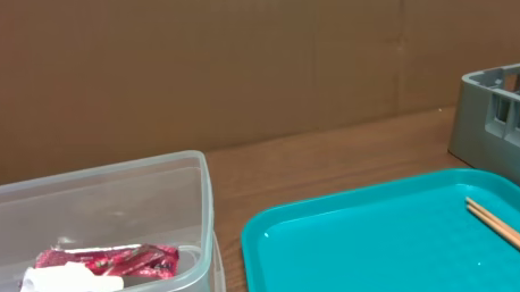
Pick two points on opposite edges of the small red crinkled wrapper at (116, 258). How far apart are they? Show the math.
Real size ≈ 11.6 cm
Endpoints: (41, 253), (178, 263)
Size in the image = √((178 - 41)² + (263 - 253)²) = 137 px
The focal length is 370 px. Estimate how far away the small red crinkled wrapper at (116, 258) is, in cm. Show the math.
Distance = focal length × real size / size in the image = 370 × 11.6 / 137 = 31.3 cm
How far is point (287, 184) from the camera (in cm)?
48.3
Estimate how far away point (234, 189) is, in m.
0.49
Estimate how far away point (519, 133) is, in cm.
40.9
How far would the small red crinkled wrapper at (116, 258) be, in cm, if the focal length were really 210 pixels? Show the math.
Distance = focal length × real size / size in the image = 210 × 11.6 / 137 = 17.8 cm
